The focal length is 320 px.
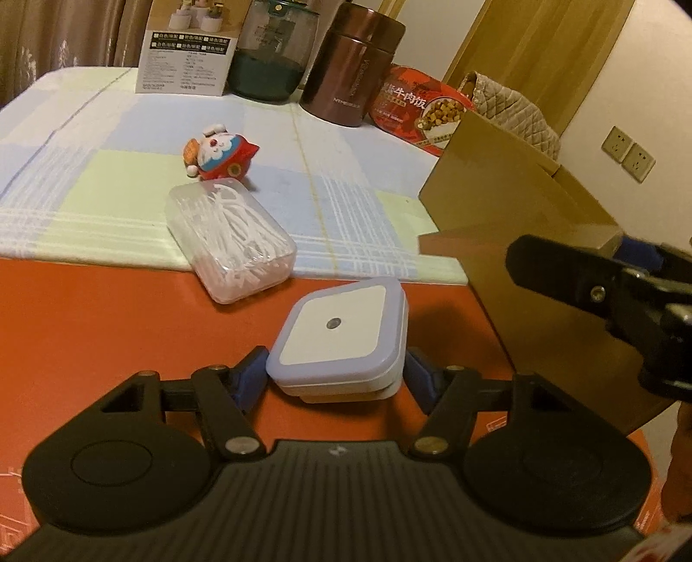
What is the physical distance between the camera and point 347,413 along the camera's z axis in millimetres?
166

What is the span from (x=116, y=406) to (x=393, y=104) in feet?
1.871

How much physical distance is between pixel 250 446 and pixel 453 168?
1.112ft

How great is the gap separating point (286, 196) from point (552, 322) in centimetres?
24.7

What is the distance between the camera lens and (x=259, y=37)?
350mm

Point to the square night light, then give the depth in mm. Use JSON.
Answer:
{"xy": [340, 335], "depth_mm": 142}

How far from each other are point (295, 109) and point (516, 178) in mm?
347

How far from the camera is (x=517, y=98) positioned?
59.5cm

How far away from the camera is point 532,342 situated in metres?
0.223

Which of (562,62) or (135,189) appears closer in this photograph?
(135,189)

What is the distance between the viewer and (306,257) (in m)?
0.238

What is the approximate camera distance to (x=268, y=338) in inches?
7.15

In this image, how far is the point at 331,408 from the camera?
165 millimetres

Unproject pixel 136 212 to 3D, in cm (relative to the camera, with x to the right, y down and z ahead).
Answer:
(-14.8, -4.6, 20.1)

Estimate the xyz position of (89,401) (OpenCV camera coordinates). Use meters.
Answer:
(-0.119, 0.060, 0.112)

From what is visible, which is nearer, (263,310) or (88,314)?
(88,314)

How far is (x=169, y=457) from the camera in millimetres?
52

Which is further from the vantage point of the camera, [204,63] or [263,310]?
[204,63]
